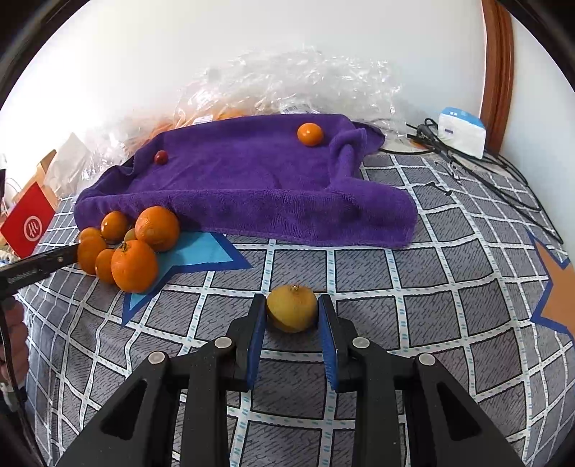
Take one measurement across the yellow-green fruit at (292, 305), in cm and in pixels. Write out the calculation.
Real size: about 2.5 cm
Edges: (292, 285), (292, 333)
Apparent size = 333 - 285 = 48 px
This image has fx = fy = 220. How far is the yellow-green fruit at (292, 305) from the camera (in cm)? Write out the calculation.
Depth = focal length * real size / apparent size = 220 * 2.5 / 48 = 11.5 cm
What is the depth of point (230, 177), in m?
0.227
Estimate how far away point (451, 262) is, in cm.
13.2
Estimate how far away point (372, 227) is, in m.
0.147
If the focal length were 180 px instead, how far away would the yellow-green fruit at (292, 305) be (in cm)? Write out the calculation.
Depth = focal length * real size / apparent size = 180 * 2.5 / 48 = 9.4 cm
